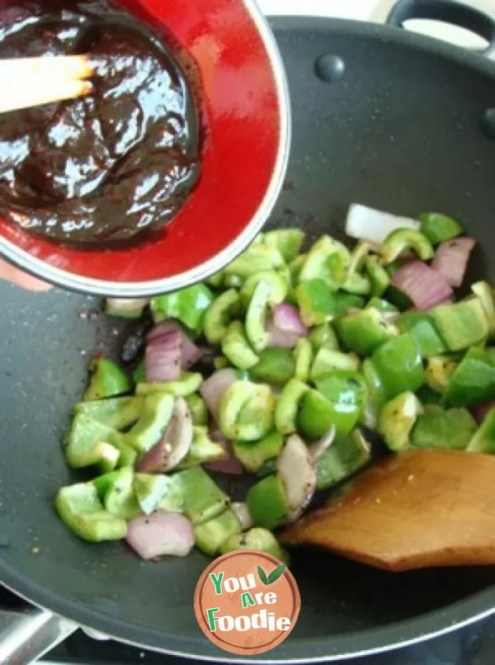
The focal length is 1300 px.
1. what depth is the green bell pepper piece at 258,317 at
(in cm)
70.0
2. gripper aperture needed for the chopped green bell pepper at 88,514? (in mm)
21
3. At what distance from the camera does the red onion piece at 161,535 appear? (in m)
0.649
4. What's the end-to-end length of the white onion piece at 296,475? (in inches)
1.7
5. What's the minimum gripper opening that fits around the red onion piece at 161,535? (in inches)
0.9
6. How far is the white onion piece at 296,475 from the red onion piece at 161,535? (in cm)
7.4
